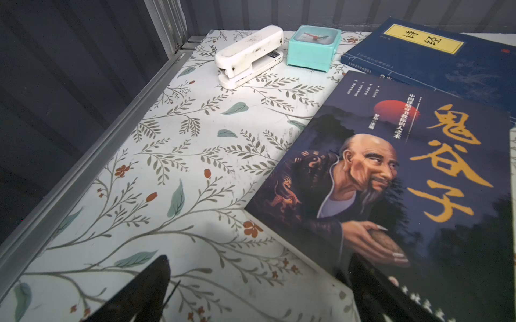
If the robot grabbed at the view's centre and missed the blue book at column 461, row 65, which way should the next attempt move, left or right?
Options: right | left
right
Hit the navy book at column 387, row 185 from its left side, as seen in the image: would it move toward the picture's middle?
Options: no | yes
no
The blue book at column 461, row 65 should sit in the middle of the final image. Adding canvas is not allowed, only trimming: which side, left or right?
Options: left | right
left
